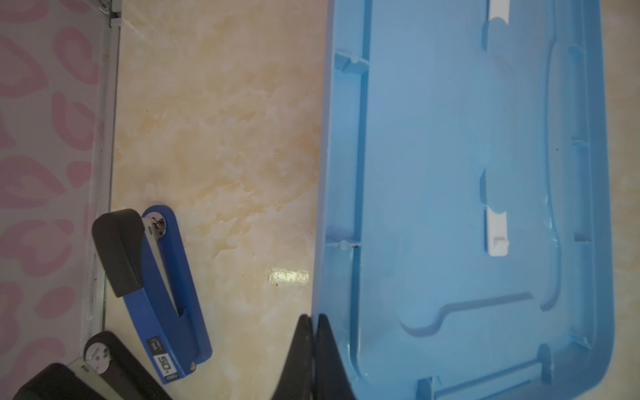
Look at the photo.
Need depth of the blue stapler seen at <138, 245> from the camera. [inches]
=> 7.5 inches.
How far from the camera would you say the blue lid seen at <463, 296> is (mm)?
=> 129 millimeters.
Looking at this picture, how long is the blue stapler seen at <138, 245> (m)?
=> 0.143 meters.
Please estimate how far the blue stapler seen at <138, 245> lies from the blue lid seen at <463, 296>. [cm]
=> 24.3 centimeters.
